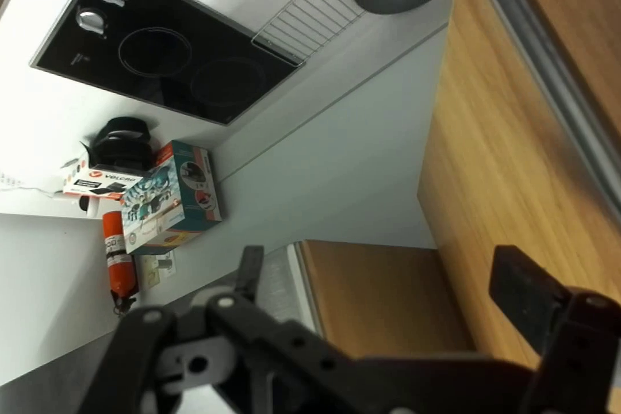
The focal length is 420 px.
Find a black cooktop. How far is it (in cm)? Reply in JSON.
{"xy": [164, 63], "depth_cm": 90.6}
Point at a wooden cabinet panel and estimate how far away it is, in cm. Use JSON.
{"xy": [383, 293], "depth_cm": 36.4}
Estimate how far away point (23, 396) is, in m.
0.64
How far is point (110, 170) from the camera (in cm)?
113.9
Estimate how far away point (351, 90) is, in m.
1.04
